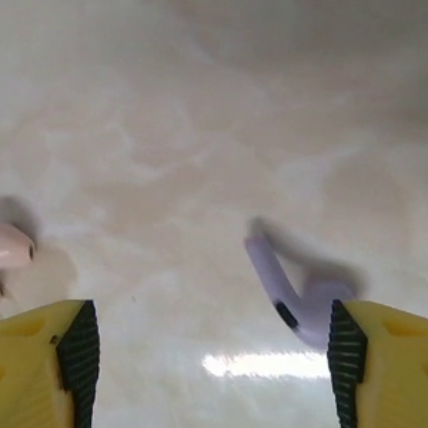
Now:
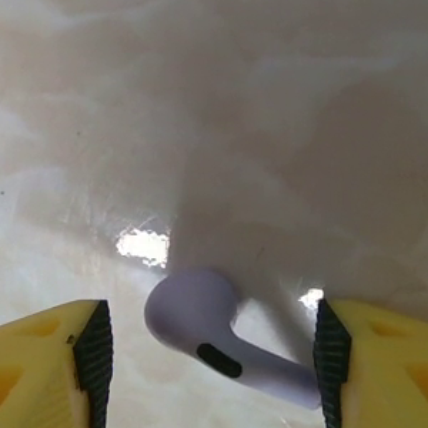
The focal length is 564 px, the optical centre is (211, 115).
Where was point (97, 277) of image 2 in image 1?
[213, 337]
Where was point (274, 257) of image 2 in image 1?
[326, 289]
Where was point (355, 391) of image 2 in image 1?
on the gripper
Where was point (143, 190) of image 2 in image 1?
[229, 268]
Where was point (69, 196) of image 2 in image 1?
[180, 287]
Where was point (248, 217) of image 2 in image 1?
[302, 267]
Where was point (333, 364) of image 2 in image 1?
on the gripper
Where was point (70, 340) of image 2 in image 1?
on the gripper
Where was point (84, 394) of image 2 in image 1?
on the gripper
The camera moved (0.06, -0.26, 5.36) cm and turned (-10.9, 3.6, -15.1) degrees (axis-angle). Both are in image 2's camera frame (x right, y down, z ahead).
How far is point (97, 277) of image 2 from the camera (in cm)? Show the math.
In image 1: (213, 337)
Lens distortion: small
Corrected for the turn = (213, 337) rotated by (10.9, -3.6, 15.1) degrees = (137, 211)
Parallax in y = 211 − 277 = -66 px
Pixels from centre = 211 − 115 = 96 px
Depth = (focal length × move down − pixels from centre × move ahead) ÷ parallax = (564 × (-0.26) − 96 × 5.36) ÷ (-66) = (-146.64 − 514.56) ÷ (-66) = -661.2 ÷ (-66) = 10.0 cm
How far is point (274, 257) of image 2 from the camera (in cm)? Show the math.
In image 1: (326, 289)
Lens distortion: small
Corrected for the turn = (326, 289) rotated by (10.9, -3.6, 15.1) degrees = (253, 195)
Parallax in y = 195 − 257 = -62 px
Pixels from centre = 195 − 115 = 80 px
Depth = (focal length × move down − pixels from centre × move ahead) ÷ parallax = (564 × (-0.26) − 80 × 5.36) ÷ (-62) = (-146.64 − 428.8) ÷ (-62) = -575.44 ÷ (-62) = 9.3 cm
